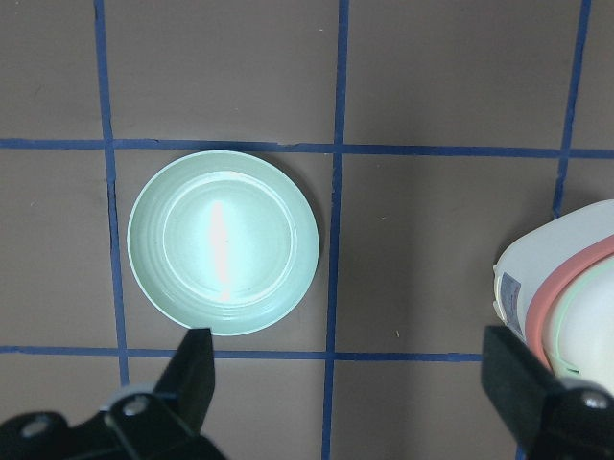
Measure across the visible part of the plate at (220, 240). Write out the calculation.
Real size ~ 20.9 cm
Edge pixels: (129, 217), (317, 267)
Size in pixels = sqrt((317 - 129)**2 + (267 - 217)**2) = 195 px
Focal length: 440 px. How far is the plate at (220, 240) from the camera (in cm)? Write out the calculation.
Distance = focal length * real size / size in pixels = 440 * 20.9 / 195 = 47.2 cm
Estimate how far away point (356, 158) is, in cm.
48.0
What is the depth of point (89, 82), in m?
0.465
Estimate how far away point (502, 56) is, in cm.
46.5
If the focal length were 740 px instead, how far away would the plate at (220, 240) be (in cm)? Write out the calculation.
Distance = focal length * real size / size in pixels = 740 * 20.9 / 195 = 79.3 cm
